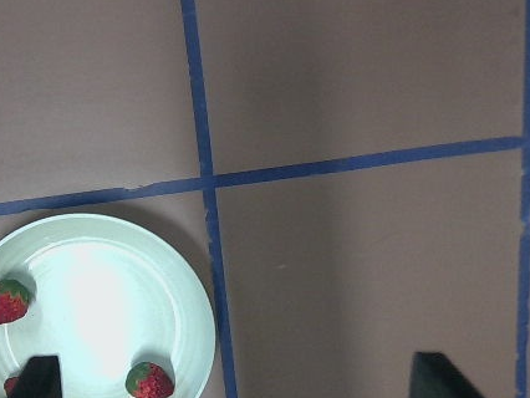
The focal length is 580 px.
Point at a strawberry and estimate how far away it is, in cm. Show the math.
Position in the image: (148, 381)
Edges: (135, 397), (164, 369)
Span in the image = √((164 - 135)² + (397 - 369)²) = 40 px
True span ≈ 3.0 cm
Distance = focal length × true span / span in the image = 580 × 3.0 / 40 = 43.5 cm
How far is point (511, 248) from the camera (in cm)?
45.0
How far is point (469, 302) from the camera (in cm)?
46.1
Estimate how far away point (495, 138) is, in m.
0.429
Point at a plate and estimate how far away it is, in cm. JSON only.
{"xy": [117, 302], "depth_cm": 45.4}
